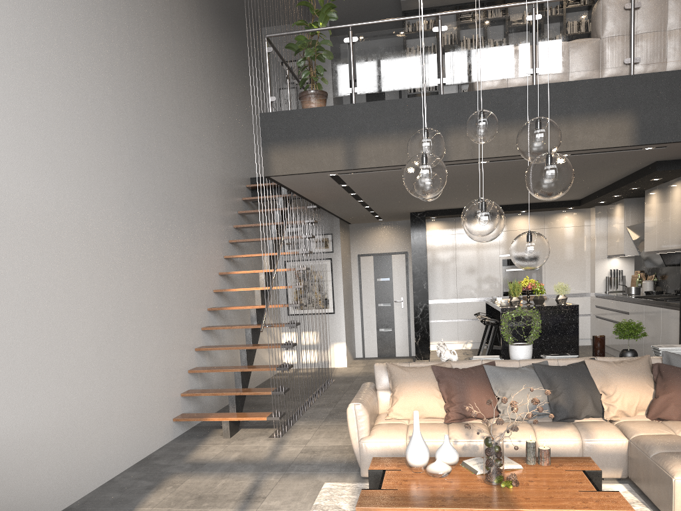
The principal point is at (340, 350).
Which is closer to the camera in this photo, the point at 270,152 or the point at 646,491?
the point at 646,491

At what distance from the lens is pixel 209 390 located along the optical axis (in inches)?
258

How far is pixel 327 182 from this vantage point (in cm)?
630

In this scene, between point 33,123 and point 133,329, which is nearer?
point 33,123

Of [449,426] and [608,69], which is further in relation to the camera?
[608,69]

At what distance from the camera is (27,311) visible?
4074 millimetres

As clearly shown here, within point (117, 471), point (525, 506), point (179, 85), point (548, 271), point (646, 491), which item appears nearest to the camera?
point (525, 506)

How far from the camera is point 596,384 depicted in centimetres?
481

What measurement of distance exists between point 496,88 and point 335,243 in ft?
17.0

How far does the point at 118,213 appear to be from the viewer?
5291mm

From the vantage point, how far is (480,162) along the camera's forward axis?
561 centimetres

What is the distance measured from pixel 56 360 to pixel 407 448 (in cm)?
269

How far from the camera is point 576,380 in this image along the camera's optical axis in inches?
188

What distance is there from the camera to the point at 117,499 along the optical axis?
14.9ft

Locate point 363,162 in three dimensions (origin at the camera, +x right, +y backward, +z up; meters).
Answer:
(0.22, -5.56, 1.80)

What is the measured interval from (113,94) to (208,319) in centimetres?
282

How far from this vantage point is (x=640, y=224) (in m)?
7.92

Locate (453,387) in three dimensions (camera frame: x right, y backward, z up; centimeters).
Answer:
(96, -491, -31)

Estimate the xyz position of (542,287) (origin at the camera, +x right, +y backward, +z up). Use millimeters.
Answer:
(2478, -7146, 767)

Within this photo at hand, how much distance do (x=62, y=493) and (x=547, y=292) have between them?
820 cm

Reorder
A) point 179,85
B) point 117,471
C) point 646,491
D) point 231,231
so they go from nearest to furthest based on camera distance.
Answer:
1. point 646,491
2. point 117,471
3. point 179,85
4. point 231,231

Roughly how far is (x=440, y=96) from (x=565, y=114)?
1129 millimetres

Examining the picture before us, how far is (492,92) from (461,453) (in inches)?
129
